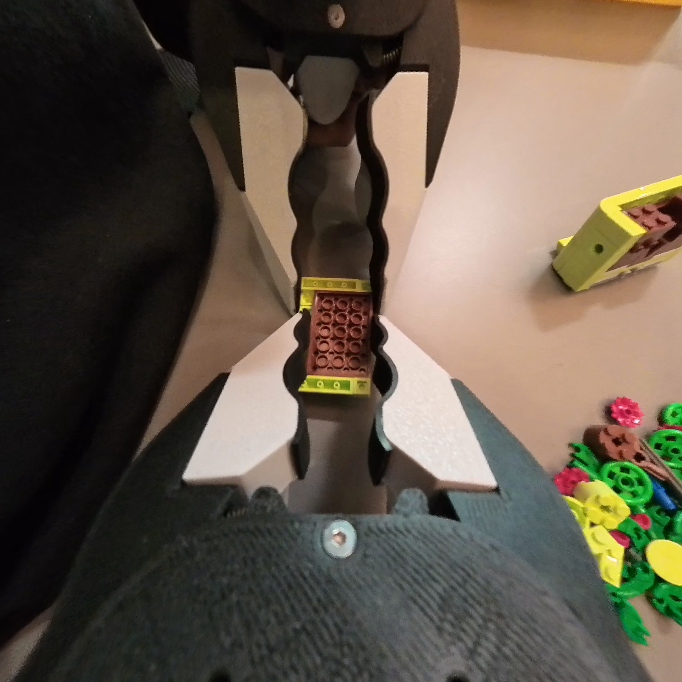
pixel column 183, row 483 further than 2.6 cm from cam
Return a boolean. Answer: true
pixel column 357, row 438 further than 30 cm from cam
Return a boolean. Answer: false
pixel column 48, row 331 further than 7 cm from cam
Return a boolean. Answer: true
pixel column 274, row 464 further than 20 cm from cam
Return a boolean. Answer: false
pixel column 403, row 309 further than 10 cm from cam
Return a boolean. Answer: true
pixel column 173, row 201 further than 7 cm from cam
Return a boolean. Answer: true
